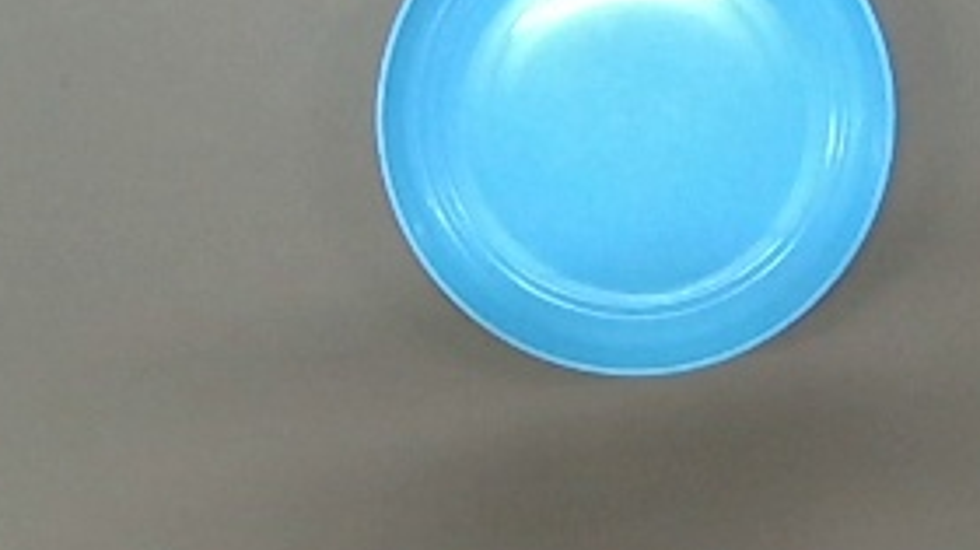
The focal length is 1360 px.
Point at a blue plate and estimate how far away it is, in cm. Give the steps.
Pixel: (638, 106)
Opposite edges: (379, 117), (894, 117)
Apparent span = 894 - 379 = 515 px
Physical span ≈ 19.6 cm
Distance from the camera = focal length · physical span / apparent span = 1360 · 19.6 / 515 = 51.8 cm
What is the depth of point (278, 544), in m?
0.577
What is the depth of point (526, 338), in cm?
53.5
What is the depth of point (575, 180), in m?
0.541
